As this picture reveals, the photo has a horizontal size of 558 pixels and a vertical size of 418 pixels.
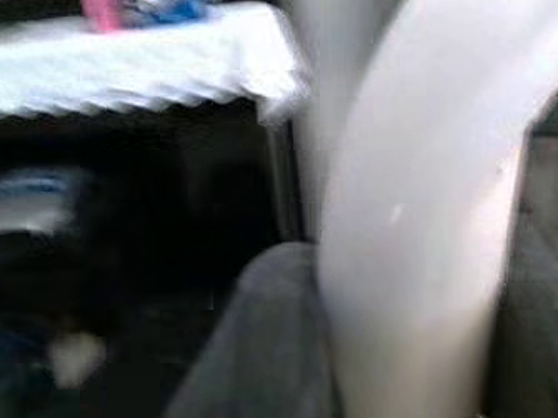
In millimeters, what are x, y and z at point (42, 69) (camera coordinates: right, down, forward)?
(-396, -233, 1191)

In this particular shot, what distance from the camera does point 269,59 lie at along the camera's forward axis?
1.124 m

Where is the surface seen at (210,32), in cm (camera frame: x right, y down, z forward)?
(-10.9, -28.5, 114.2)

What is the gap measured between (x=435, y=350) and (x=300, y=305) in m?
0.015

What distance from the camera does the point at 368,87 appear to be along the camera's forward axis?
2.81 inches

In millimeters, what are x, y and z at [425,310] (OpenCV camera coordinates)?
(15, 11, 69)

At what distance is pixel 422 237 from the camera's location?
0.066 m

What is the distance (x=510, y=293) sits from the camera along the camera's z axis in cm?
6.8

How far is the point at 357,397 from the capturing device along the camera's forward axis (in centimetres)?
7.7

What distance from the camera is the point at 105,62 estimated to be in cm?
117.0

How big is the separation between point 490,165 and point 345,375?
3.0 centimetres

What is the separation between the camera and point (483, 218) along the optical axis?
66 mm

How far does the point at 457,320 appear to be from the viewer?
6.9 centimetres

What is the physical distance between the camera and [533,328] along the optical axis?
6.2 cm
